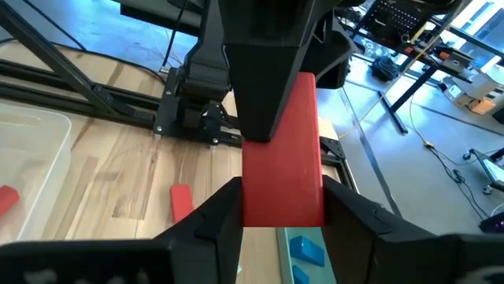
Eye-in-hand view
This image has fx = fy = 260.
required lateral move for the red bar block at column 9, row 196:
left
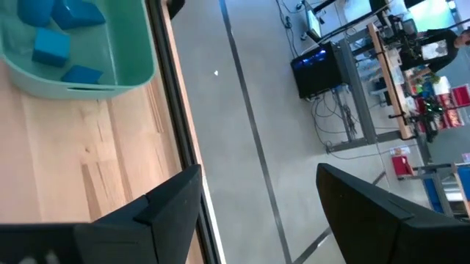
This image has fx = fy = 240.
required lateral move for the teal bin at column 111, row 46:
left
